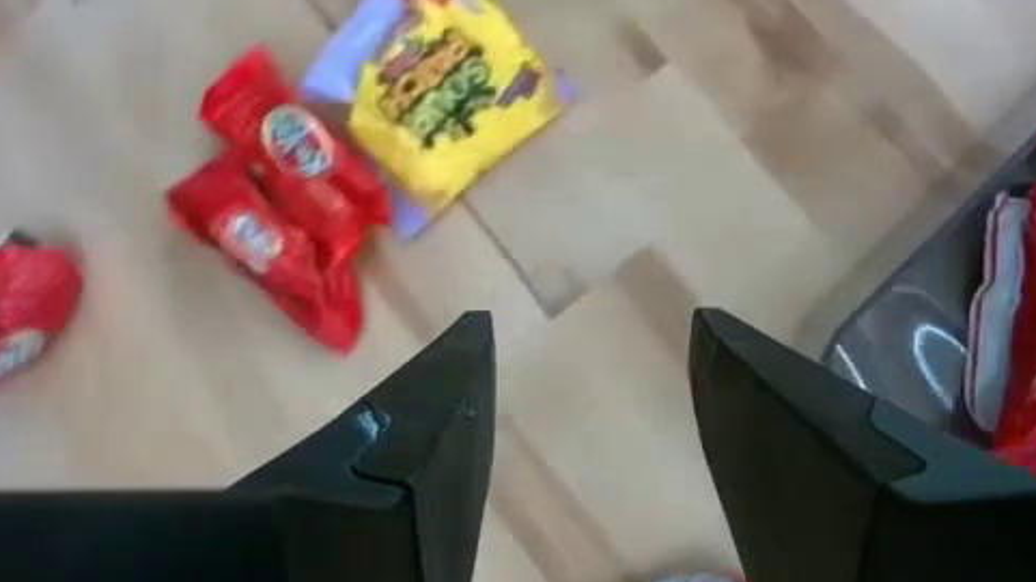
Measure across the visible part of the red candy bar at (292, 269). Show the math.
True size: about 8.2 cm
Endpoints: (194, 173), (358, 334)
Size in the image = sqrt((358 - 194)^2 + (334 - 173)^2) = 230 px
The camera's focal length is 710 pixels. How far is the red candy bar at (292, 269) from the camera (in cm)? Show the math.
Depth = focal length * true size / size in the image = 710 * 8.2 / 230 = 25.3 cm
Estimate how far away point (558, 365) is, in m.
0.240
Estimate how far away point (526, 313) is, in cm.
24.3
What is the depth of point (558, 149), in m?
0.246
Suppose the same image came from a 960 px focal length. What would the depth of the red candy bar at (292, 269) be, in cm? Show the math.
Depth = focal length * true size / size in the image = 960 * 8.2 / 230 = 34.2 cm
